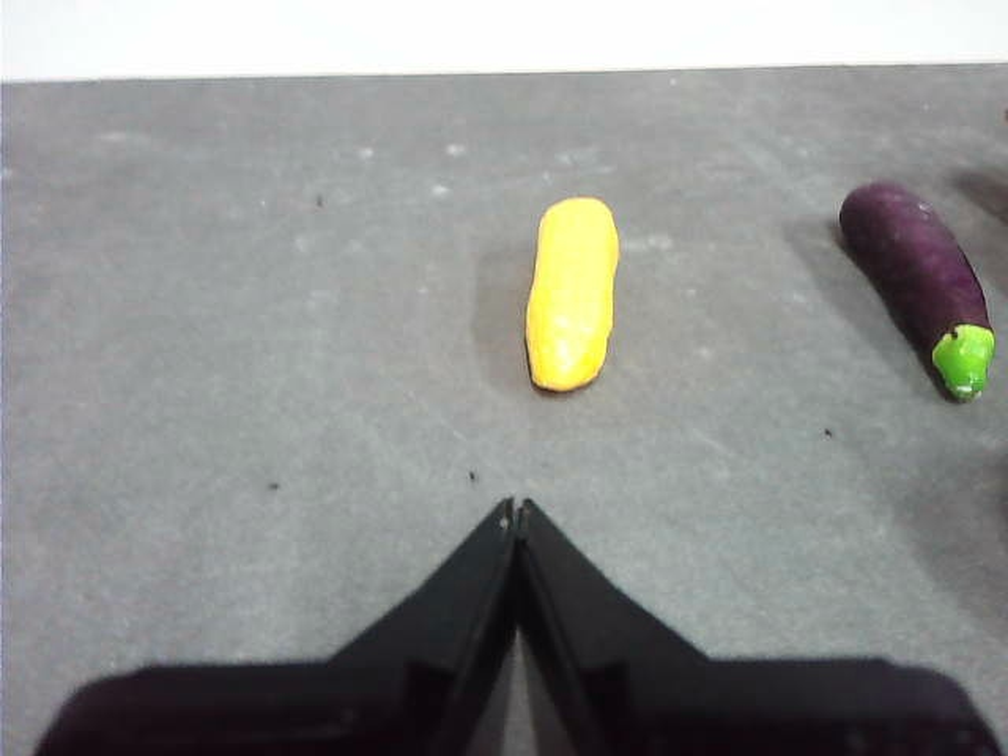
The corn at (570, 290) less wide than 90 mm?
Yes.
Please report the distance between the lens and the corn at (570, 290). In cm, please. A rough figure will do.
31 cm.
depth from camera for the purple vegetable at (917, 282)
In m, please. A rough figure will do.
0.34 m.
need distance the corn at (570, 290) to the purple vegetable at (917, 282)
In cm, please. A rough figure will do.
17 cm.
